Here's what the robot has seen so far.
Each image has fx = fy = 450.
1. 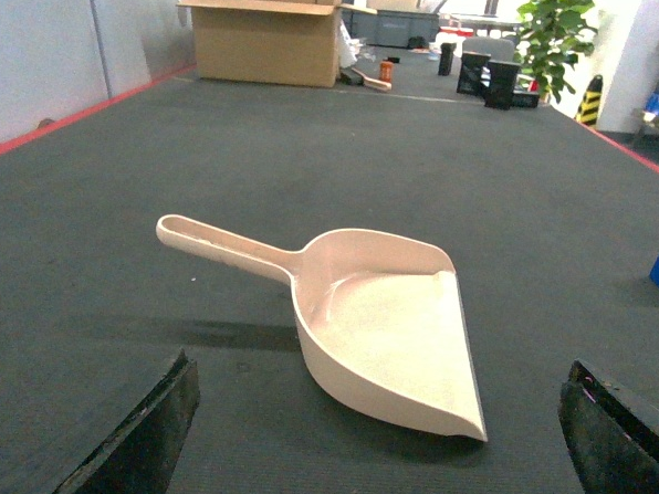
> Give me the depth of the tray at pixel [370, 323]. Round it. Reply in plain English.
The depth of the tray at pixel [370, 323] is 43 cm.
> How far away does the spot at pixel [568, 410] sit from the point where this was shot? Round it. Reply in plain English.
From the viewpoint of this photo, the spot at pixel [568, 410] is 10 cm away.
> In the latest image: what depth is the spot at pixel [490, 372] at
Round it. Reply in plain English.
The spot at pixel [490, 372] has a depth from the camera of 37 cm.
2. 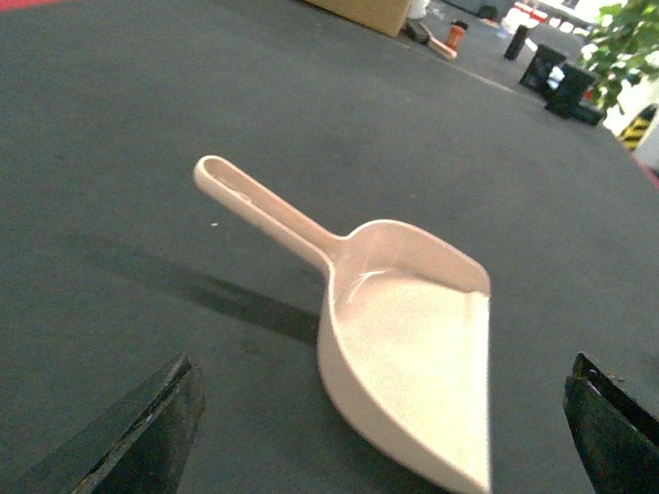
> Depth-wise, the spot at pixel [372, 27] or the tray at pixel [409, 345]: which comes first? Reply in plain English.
In the depth comparison of the spot at pixel [372, 27] and the tray at pixel [409, 345], the closer one is the tray at pixel [409, 345].
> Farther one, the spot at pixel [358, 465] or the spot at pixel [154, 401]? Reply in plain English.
As for the spot at pixel [358, 465] and the spot at pixel [154, 401], the farther away is the spot at pixel [358, 465].
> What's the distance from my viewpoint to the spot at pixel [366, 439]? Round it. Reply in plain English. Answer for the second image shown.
By my estimate, the spot at pixel [366, 439] is 30 cm from the camera.
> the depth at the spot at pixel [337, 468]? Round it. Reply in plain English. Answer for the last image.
The image puts the spot at pixel [337, 468] at a depth of 28 cm.
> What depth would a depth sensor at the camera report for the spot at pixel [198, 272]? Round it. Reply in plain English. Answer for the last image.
The distance from the camera to the spot at pixel [198, 272] is 38 cm.
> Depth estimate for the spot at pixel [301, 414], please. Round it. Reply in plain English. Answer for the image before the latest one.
The spot at pixel [301, 414] sits 34 cm from the camera.
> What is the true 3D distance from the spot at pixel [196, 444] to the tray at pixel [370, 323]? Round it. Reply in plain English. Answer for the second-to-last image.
As the crow flies, the spot at pixel [196, 444] to the tray at pixel [370, 323] is 19 cm.
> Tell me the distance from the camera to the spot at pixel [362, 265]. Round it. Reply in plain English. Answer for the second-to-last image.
The distance from the camera to the spot at pixel [362, 265] comes out to 50 cm.
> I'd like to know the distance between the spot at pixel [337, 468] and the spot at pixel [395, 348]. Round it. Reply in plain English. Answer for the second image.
A straight line from the spot at pixel [337, 468] to the spot at pixel [395, 348] would be 12 cm long.
